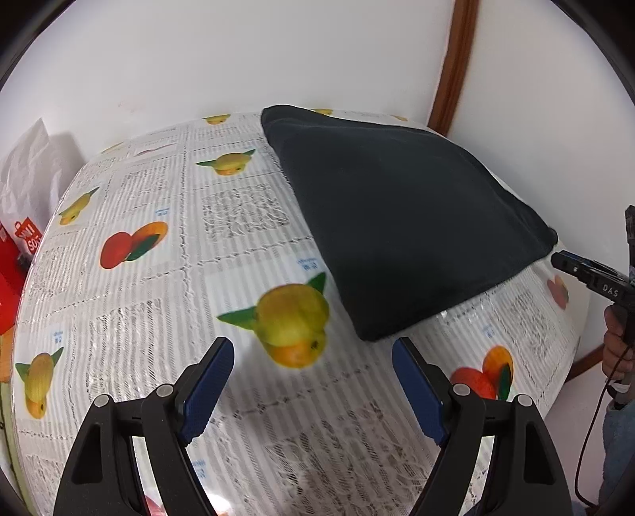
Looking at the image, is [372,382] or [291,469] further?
[372,382]

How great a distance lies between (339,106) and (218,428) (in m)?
0.675

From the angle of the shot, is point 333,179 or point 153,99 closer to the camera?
point 333,179

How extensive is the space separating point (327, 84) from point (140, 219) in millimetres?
520

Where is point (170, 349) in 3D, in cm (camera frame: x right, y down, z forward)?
(-9.9, 5.1, 14.2)

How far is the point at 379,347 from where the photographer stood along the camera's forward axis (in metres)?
0.162

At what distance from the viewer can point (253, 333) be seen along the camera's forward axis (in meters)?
0.157

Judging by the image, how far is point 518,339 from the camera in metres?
0.175

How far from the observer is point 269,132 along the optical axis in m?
0.279

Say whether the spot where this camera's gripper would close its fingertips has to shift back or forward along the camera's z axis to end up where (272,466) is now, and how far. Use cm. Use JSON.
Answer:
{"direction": "back", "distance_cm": 2.2}

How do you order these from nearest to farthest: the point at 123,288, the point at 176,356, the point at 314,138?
the point at 176,356, the point at 123,288, the point at 314,138

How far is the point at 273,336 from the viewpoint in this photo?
0.518 feet

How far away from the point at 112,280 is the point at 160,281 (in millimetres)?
58

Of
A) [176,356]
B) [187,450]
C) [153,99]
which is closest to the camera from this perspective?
[187,450]

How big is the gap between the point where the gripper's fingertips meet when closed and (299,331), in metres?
0.034

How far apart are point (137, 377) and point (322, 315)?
0.142m

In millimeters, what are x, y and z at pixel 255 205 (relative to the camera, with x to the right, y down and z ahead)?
(-60, -71, 239)

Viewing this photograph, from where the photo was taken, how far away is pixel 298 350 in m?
0.154

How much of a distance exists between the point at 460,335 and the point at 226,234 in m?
0.222

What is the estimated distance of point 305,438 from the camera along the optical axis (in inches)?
4.77

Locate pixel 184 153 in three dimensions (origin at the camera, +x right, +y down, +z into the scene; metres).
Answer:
(-0.202, -0.189, 0.310)

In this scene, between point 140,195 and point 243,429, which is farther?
point 140,195

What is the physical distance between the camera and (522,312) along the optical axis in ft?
0.645

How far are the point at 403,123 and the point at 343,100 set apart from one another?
0.575ft

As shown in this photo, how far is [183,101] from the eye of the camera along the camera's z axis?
36.6 centimetres

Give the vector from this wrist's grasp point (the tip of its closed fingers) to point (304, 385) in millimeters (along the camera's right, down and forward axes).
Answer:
(-6, 33, 10)

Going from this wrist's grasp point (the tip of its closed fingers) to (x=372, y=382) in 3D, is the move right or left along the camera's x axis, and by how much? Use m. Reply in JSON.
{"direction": "right", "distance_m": 0.038}
